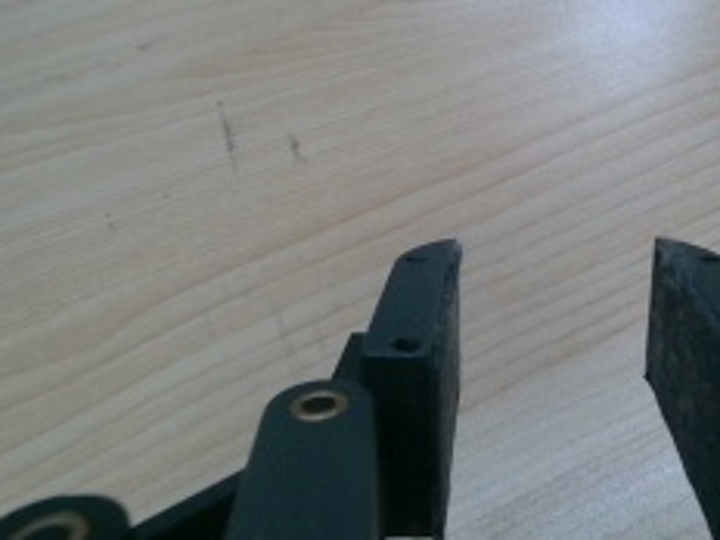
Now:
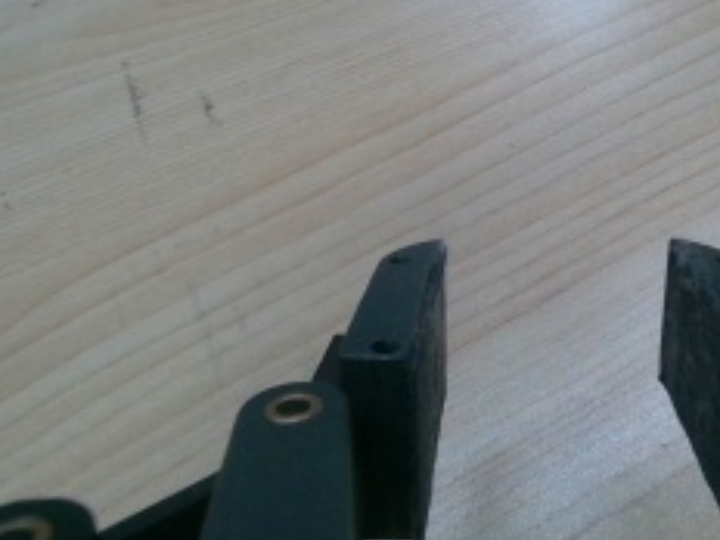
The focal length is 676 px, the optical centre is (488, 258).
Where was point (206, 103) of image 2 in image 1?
[293, 142]
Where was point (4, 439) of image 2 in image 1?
[103, 435]
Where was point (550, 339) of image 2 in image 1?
[609, 374]
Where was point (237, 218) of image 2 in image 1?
[320, 248]
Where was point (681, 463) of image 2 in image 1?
hidden
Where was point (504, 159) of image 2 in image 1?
[568, 206]
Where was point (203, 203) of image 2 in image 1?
[289, 232]
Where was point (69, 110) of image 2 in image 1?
[170, 142]
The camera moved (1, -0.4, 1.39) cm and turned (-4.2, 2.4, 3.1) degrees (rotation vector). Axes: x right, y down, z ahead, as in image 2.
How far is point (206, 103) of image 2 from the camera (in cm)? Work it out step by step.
In image 1: (293, 142)
Lens distortion: small
Without the rotation = (293, 142) rotated by (4.2, -2.4, -3.1) degrees = (251, 100)
Parallax in x = 251 - 206 = 45 px
Pixels from centre = 251 - 488 = -237 px
Depth = (focal length × move right - pixels from centre × move ahead) / parallax = (676 × 1 - (-237) × 1.39) / 45 = (676 - (-329.43)) / 45 = 1005.43 / 45 = 22.3 cm
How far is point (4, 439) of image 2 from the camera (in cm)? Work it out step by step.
In image 1: (103, 435)
Lens distortion: small
Without the rotation = (103, 435) rotated by (4.2, -2.4, -3.1) degrees = (81, 408)
Parallax in x = 81 - 4 = 77 px
Pixels from centre = 81 - 488 = -407 px
Depth = (focal length × move right - pixels from centre × move ahead) / parallax = (676 × 1 - (-407) × 1.39) / 77 = (676 - (-565.73)) / 77 = 1241.73 / 77 = 16.1 cm
